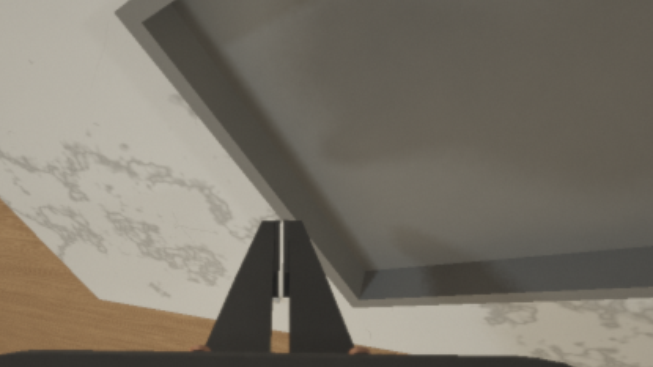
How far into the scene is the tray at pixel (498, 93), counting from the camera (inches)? Estimated at 5.8 in.
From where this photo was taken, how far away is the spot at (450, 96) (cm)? 15.3 cm.
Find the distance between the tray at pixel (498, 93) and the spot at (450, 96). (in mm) roughly 14 mm
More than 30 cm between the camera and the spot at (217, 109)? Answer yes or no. no
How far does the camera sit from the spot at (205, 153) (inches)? The depth is 8.2 in.
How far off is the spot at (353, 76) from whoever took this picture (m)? The depth is 0.156 m.
